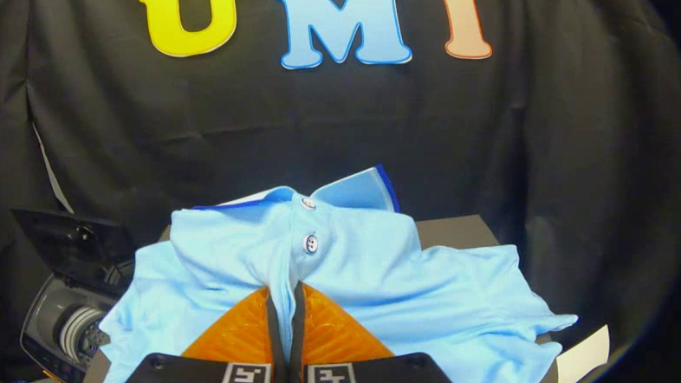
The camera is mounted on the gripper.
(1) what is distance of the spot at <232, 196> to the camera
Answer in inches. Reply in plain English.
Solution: It's 35.5 inches away.
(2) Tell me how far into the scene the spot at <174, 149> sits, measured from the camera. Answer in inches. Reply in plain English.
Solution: 30.8 inches or so.
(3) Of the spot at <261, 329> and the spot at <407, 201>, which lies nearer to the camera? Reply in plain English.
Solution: The spot at <261, 329> is nearer.
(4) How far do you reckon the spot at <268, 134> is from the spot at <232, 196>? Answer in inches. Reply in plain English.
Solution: It's about 10.9 inches.
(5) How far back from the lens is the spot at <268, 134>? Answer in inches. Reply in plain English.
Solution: That's 31.7 inches.
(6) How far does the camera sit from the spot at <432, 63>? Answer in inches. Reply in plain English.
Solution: Roughly 27.0 inches from the viewpoint.
